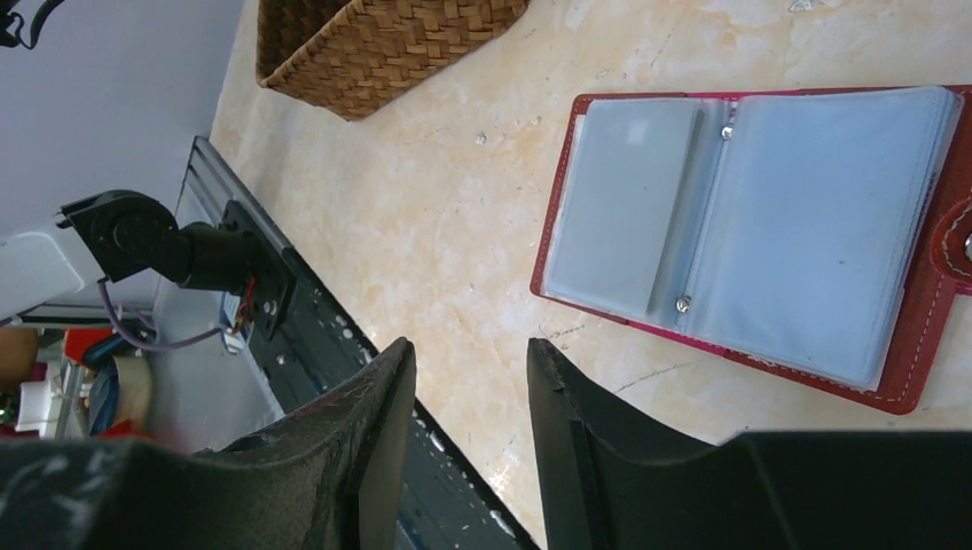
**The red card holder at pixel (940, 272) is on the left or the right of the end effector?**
For the red card holder at pixel (940, 272), it's right.

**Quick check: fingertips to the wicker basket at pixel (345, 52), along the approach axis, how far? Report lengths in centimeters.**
The wicker basket at pixel (345, 52) is 22.6 centimeters ahead.

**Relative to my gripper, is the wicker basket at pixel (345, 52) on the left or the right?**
Easy: left.

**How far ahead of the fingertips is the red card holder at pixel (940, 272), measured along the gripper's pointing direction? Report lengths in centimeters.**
1.6 centimeters or so.

